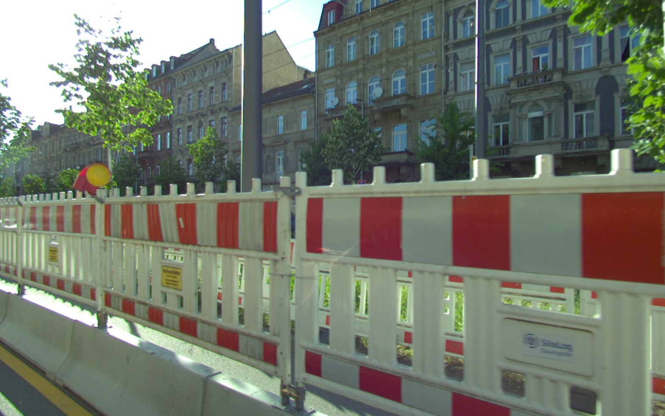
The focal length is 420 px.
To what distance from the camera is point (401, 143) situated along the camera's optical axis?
107ft

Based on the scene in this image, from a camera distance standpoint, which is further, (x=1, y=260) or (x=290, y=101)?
(x=1, y=260)

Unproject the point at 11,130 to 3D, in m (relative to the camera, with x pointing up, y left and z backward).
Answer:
(2.97, 12.71, -15.90)

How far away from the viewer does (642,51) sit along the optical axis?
11.4 feet

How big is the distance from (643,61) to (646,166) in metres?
24.0

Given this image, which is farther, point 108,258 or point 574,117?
point 574,117

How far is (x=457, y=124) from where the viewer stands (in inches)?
958

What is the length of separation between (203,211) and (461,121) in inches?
988

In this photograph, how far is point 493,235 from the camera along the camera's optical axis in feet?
44.0

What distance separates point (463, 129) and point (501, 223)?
81.3ft

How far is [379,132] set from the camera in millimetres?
16850

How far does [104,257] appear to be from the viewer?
321 inches

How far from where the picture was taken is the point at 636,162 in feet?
77.5

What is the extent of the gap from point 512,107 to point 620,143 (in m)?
5.83

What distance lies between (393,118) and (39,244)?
30.5 meters

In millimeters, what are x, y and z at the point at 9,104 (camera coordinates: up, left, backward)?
(3965, 12804, -15892)

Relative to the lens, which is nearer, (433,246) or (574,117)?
(433,246)

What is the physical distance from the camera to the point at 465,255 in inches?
139

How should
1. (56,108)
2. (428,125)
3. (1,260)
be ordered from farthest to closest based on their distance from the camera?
1. (428,125)
2. (56,108)
3. (1,260)

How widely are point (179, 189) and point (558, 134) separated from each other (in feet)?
112

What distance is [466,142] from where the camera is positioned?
81.4 feet

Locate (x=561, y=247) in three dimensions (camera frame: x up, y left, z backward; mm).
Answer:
(-1010, -5977, -11503)

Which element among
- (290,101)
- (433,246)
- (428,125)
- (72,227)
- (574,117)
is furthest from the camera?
(428,125)
